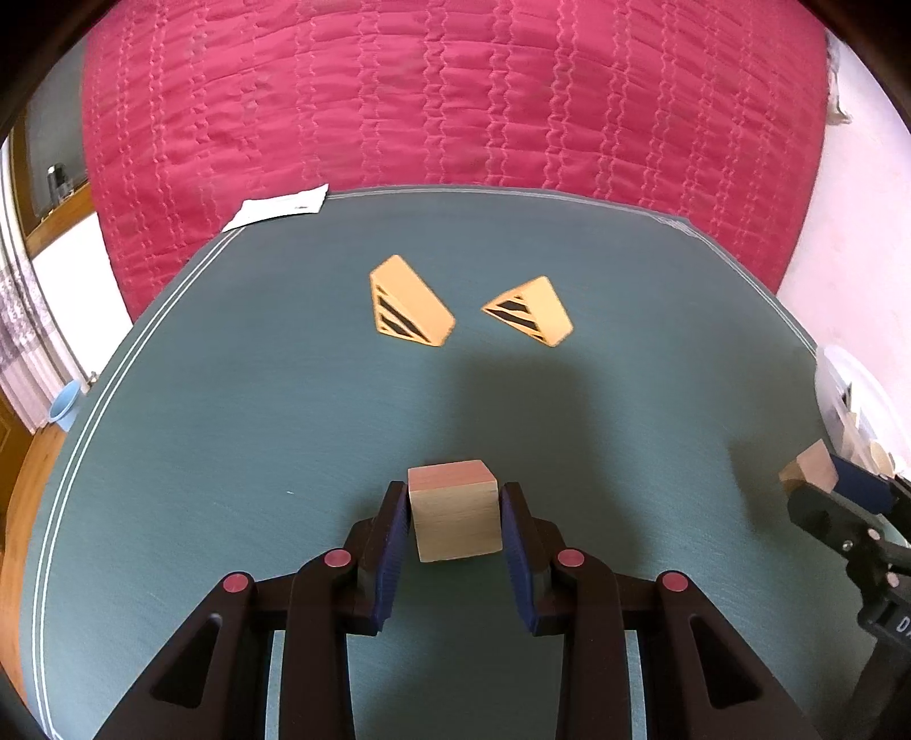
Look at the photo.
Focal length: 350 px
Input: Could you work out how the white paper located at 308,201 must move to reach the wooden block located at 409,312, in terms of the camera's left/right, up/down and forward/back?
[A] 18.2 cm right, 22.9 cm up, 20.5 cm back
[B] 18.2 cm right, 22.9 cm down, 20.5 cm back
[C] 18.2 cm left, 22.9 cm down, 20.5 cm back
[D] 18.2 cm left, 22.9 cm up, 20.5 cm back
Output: B
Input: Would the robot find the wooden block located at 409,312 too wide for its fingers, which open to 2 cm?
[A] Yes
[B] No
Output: A
